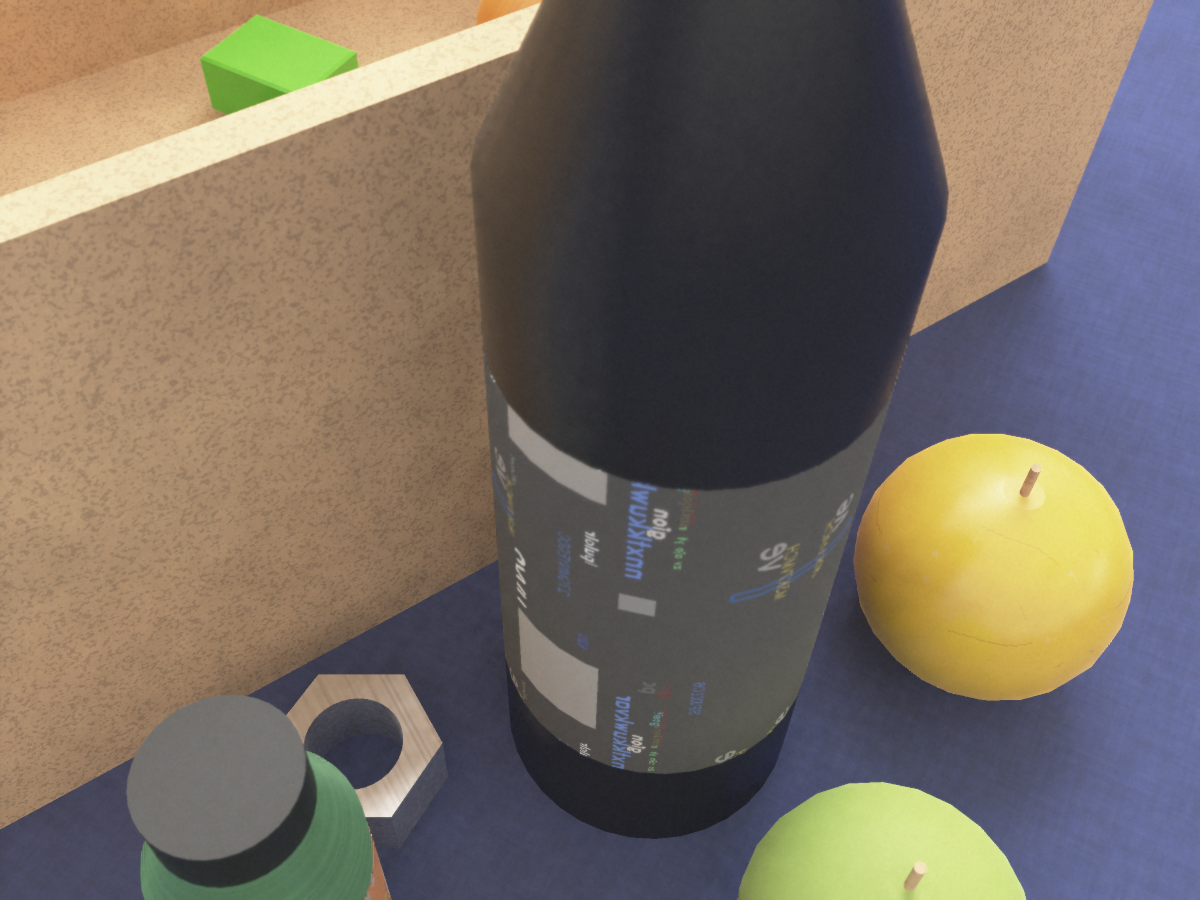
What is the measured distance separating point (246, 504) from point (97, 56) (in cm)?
30.1

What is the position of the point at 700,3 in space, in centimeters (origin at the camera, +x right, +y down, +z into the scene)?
(1.3, -5.6, 15.8)

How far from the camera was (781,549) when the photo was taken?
0.747 ft

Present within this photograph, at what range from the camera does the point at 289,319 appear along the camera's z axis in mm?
261

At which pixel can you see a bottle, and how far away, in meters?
[246, 811], 0.213 meters

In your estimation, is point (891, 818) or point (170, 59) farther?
point (170, 59)

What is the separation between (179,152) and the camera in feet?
0.74

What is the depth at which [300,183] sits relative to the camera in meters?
0.24

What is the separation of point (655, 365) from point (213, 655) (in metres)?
0.19

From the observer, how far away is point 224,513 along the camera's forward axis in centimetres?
29.0

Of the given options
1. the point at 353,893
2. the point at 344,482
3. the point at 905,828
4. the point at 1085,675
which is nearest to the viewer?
the point at 353,893

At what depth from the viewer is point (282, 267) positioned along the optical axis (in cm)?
25.1

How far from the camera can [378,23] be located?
0.54 meters

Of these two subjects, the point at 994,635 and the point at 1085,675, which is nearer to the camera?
the point at 994,635

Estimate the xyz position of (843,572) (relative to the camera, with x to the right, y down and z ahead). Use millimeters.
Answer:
(72, 36, 377)

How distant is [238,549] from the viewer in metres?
0.30

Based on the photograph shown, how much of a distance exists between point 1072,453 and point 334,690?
24.2cm

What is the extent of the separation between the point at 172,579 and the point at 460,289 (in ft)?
0.31
